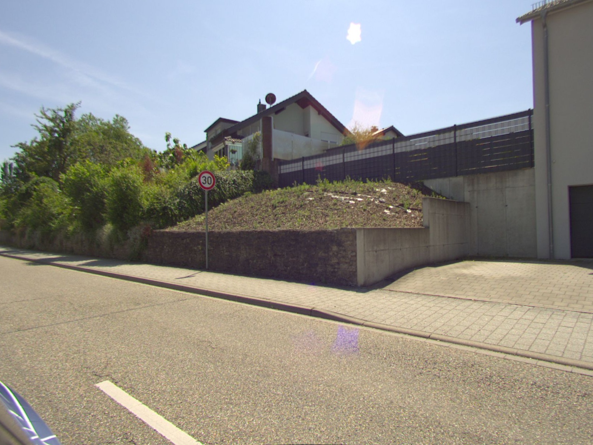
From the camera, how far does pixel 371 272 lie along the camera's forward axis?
7.83 metres

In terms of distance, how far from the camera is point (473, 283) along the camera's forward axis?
7.24 m

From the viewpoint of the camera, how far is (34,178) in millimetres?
33135

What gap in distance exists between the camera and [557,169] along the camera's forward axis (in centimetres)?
1071

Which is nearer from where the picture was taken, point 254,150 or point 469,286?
point 469,286

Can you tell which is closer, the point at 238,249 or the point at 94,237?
the point at 238,249

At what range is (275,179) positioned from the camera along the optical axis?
19406mm

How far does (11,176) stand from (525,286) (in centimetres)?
4685

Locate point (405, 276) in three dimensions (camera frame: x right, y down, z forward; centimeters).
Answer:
(250, 119, 836)

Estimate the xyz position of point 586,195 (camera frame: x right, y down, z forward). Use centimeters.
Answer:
(859, -77, 1060)

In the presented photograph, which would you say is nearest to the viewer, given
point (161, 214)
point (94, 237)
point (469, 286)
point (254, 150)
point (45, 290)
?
point (469, 286)

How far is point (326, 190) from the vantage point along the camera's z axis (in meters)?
13.4

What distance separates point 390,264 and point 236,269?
15.0ft

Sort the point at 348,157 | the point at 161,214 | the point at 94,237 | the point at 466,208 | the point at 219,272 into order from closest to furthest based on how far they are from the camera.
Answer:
the point at 219,272
the point at 466,208
the point at 161,214
the point at 348,157
the point at 94,237

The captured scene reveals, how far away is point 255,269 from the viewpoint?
10213 mm

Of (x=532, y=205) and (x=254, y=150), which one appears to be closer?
(x=532, y=205)

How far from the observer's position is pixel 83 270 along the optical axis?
13203mm

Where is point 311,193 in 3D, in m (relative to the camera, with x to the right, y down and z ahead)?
(0.57, -1.04, 13.66)

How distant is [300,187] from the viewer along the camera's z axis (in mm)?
15317

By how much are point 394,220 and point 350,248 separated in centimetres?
309

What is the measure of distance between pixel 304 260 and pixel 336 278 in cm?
104

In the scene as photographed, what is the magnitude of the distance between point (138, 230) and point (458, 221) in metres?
11.9

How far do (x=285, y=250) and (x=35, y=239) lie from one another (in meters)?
23.5
